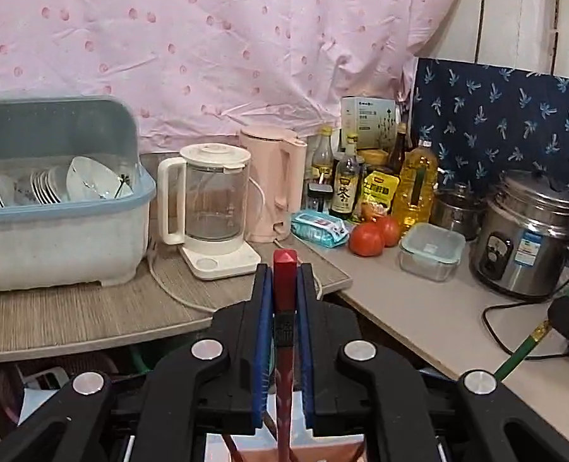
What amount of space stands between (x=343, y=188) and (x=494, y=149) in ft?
1.625

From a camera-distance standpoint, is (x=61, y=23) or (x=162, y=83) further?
(x=162, y=83)

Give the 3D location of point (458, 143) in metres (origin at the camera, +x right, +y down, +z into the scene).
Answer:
(0.577, -0.275, 1.175)

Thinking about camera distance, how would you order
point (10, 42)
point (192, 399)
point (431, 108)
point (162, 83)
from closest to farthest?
point (192, 399) < point (10, 42) < point (162, 83) < point (431, 108)

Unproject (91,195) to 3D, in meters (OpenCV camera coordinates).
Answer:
(-0.342, -0.053, 0.631)

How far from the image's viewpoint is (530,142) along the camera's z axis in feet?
3.084

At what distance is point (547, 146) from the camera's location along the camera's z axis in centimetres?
89.6

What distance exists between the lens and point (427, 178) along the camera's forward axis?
980mm

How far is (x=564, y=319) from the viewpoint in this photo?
16.1 centimetres

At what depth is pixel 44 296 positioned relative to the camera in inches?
22.90

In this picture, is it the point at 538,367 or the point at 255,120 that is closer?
the point at 538,367

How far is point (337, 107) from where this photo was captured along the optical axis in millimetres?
1173

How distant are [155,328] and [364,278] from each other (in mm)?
476

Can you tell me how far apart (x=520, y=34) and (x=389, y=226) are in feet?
2.524

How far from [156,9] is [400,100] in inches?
35.89

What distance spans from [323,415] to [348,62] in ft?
3.853

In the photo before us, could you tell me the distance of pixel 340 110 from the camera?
1.183m

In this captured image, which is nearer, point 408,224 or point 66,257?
point 66,257

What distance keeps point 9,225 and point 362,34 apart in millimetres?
1044

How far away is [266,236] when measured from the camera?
895mm

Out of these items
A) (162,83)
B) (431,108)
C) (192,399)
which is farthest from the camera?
(431,108)

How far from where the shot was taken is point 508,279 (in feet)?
2.585

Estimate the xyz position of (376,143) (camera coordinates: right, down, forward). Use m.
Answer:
(0.306, -0.286, 1.247)
